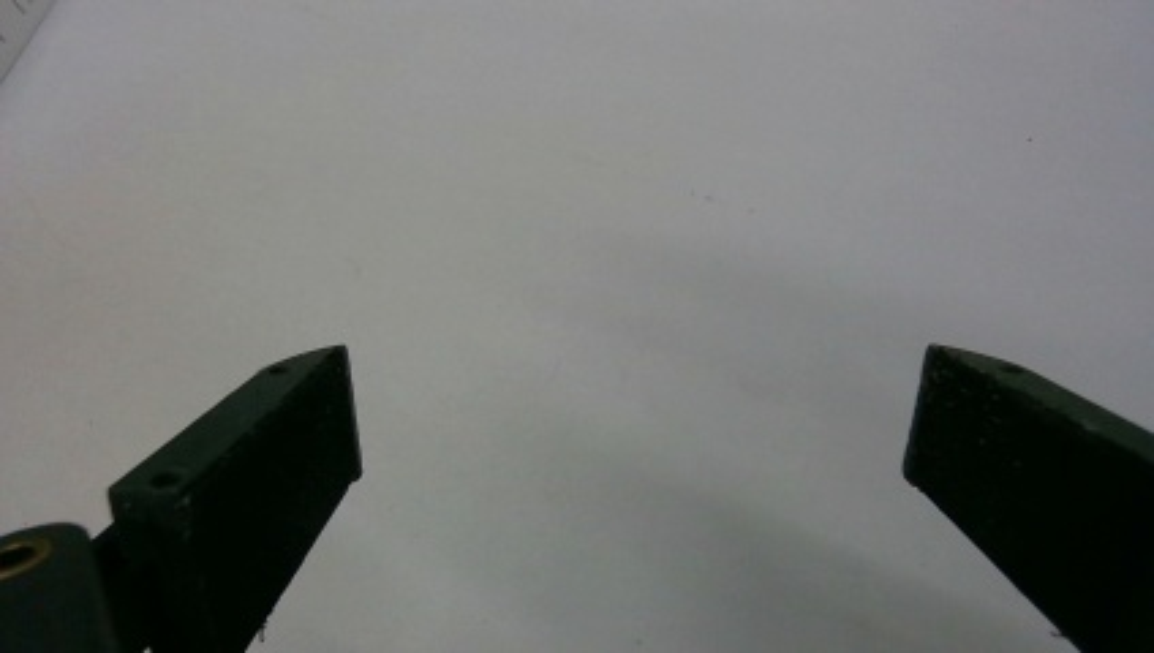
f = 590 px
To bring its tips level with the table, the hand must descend thirty-nine millimetres.
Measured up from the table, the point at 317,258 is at zero millimetres.
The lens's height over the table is one hundred thirty-three millimetres.
